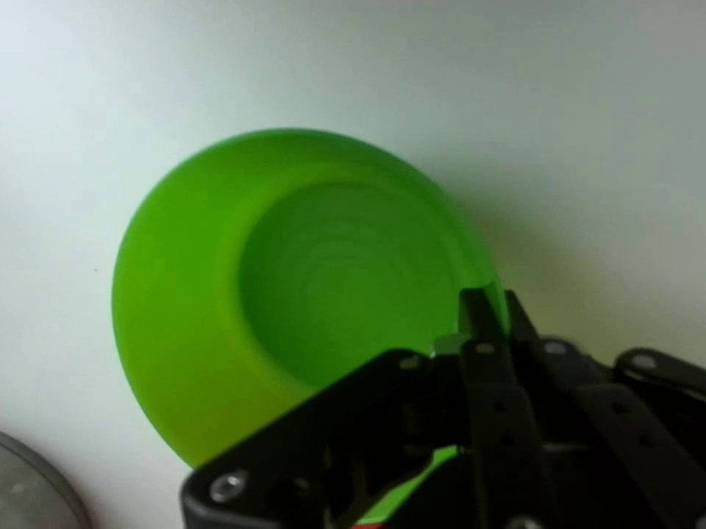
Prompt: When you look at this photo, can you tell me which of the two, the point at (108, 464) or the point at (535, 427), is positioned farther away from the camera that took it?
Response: point at (108, 464)

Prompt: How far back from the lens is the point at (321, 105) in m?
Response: 0.183

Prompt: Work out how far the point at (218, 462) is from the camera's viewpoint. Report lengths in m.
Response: 0.093

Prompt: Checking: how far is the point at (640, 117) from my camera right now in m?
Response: 0.167

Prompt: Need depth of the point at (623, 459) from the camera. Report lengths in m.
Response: 0.082

